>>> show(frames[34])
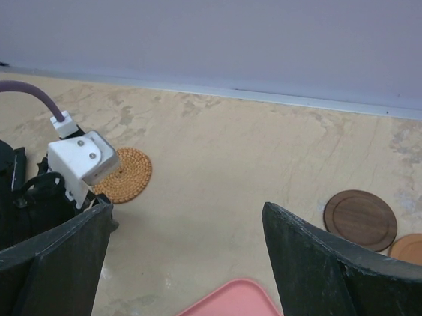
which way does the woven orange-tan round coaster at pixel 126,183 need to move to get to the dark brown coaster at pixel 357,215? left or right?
right

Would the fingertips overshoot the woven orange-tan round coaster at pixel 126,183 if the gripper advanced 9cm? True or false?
false

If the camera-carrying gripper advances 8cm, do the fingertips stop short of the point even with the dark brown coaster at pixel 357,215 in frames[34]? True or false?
true

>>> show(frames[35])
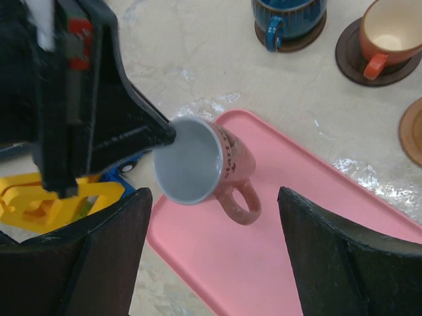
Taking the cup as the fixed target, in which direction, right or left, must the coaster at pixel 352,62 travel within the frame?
left

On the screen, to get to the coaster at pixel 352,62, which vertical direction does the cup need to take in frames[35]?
up

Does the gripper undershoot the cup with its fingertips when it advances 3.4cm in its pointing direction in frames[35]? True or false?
true

